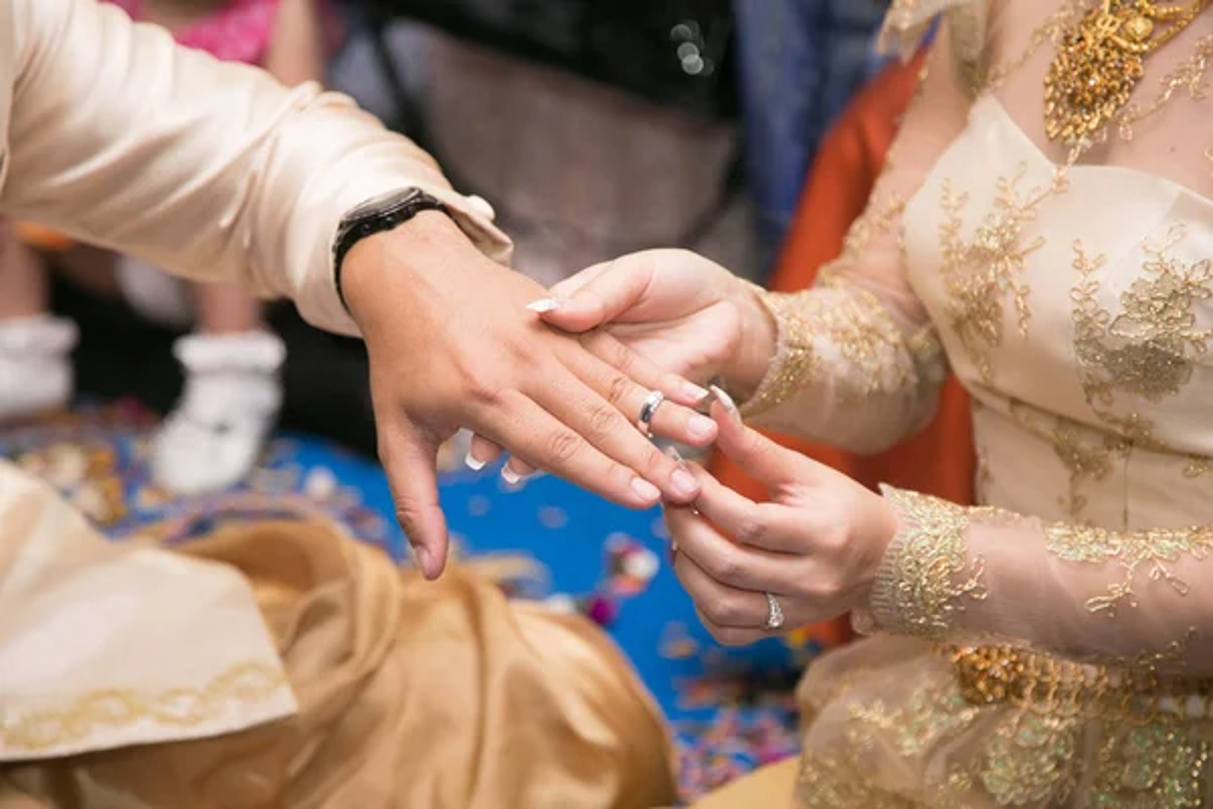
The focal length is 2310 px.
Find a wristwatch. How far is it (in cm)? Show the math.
Pixel: (377, 223)
Opposite edges: (334, 257), (423, 191)
Apparent span = sqrt((423 - 334)^2 + (257 - 191)^2) = 111 px
Real span: about 4.5 cm
Depth = focal length * real span / apparent span = 2310 * 4.5 / 111 = 93.6 cm
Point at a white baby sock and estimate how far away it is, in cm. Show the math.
Pixel: (219, 411)
Opposite edges: (180, 492), (255, 332)
Apparent span = sqrt((255 - 180)^2 + (492 - 332)^2) = 177 px
Real span: about 13.3 cm
Depth = focal length * real span / apparent span = 2310 * 13.3 / 177 = 173.6 cm
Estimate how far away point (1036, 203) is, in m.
0.93
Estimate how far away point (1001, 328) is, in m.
0.94
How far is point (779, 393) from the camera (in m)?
0.99
